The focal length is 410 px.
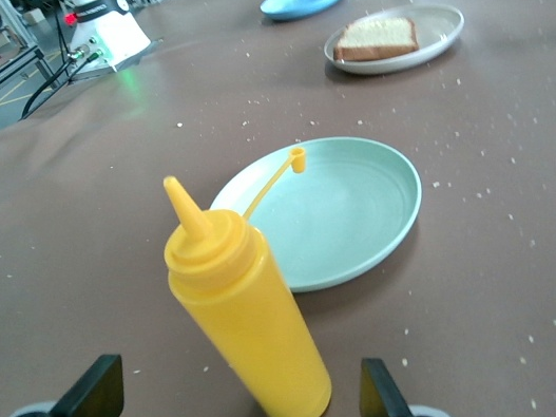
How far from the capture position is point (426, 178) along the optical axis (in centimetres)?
38.8

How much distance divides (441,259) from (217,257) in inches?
8.40

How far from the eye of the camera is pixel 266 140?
53.1cm

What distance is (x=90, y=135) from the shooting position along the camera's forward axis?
73.3cm

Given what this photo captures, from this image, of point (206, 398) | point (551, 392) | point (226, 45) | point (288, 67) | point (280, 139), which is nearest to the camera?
point (551, 392)

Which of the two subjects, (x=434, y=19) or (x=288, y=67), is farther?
(x=288, y=67)

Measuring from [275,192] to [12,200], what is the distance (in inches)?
17.98

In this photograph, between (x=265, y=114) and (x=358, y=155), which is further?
(x=265, y=114)

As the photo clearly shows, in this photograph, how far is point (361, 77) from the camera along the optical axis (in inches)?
23.18

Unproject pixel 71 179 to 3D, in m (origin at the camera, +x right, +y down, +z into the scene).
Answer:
(-0.317, -0.044, 0.620)

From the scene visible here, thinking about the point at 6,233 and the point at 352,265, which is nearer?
the point at 352,265

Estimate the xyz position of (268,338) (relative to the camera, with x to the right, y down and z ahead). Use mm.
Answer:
(-4, 61, 189)

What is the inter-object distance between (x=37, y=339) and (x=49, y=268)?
0.10 m

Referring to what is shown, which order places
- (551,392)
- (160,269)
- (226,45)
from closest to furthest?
(551,392) < (160,269) < (226,45)

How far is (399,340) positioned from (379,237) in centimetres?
9.1

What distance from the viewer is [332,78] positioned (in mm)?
613

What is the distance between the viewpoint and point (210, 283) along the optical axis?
16.2 centimetres

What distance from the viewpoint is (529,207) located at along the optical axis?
0.33 m

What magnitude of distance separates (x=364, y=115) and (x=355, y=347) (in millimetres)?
314

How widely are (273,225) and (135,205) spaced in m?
0.21

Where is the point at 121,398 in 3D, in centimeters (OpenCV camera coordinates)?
(-5.7, 6.9, 14.6)

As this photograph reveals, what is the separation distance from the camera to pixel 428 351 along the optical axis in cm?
26.3

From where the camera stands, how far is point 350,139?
42.4cm
